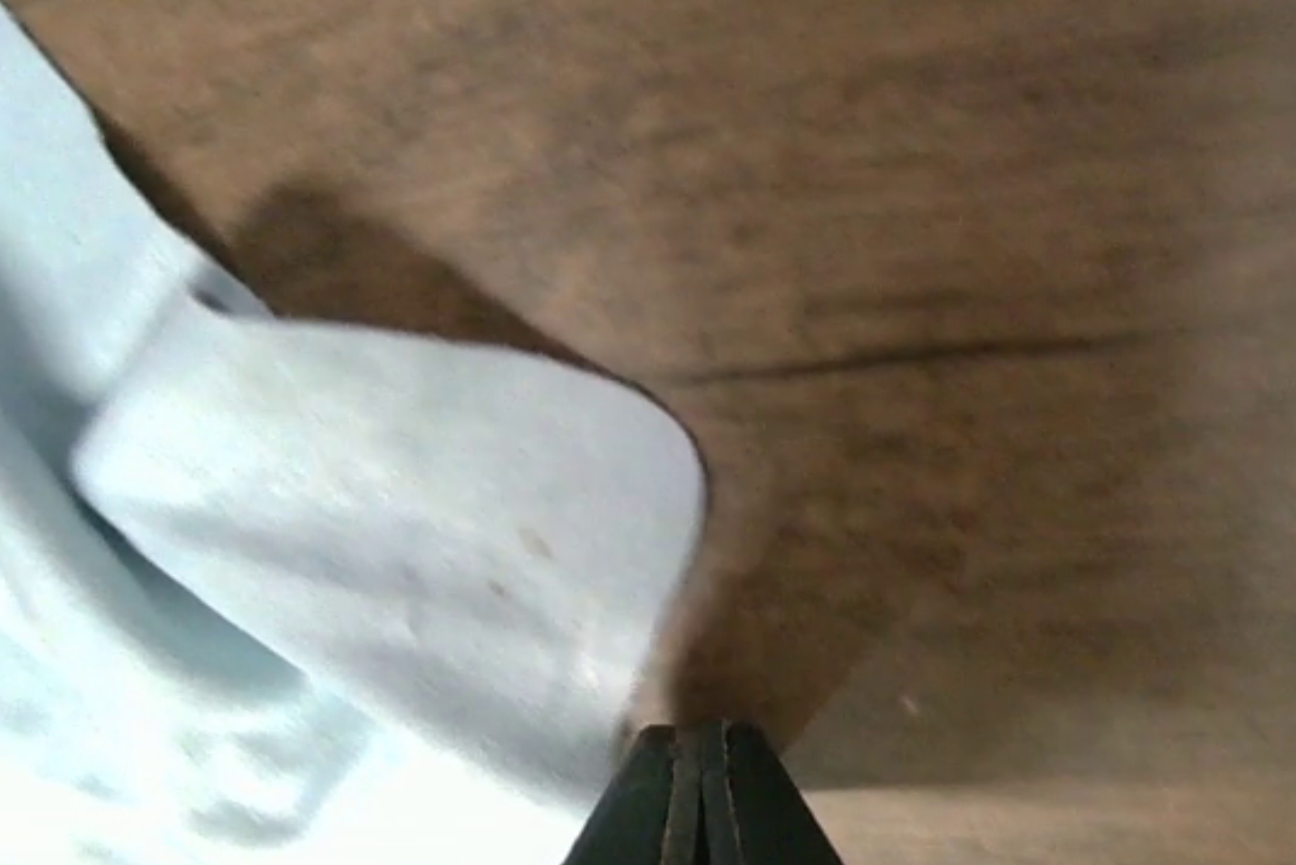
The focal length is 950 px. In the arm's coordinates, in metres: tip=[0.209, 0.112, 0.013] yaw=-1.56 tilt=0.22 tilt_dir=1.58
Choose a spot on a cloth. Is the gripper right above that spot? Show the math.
Cloth: pixel (291, 602)
Where the gripper would land: (704, 762)
Gap right in the image ≈ -0.042 m
Gap up in the image ≈ 0.016 m
Image right, in the arm's axes = (cos(yaw), sin(yaw)) = (cos(-1.56), sin(-1.56)) = (0.011, -1.000)
Image up, in the arm's axes = (-sin(yaw), cos(yaw)) = (1.000, 0.011)
Move = gap right · image right + gap up · image up = -0.042 · (0.011, -1.000) + 0.016 · (1.000, 0.011) = (0.016, 0.042) m
Target = tip + move = (0.209, 0.112) + (0.016, 0.042) = (0.225, 0.154) m
Length of the move = √(0.016² + 0.042²) = 0.045 m
Lined up (within 0.02 m)? 0.045 ≥ 0.02, so no
